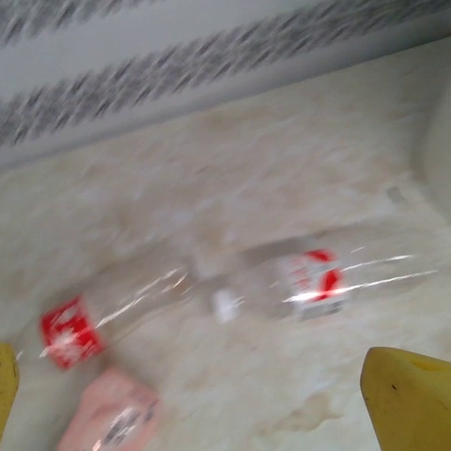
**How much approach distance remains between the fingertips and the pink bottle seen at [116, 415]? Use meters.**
About 0.135 meters.

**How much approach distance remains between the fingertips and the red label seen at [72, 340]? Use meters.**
About 0.194 meters.

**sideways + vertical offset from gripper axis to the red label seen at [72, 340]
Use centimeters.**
Aligning the claw with the red label seen at [72, 340] in gripper coordinates takes 10.9 centimeters left and 17.4 centimeters down.

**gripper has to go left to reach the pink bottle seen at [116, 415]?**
Yes.

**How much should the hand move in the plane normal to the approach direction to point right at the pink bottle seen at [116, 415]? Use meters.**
To line the gripper up with the pink bottle seen at [116, 415] in its own frame, it should move 0.060 meters left and 0.200 meters down.

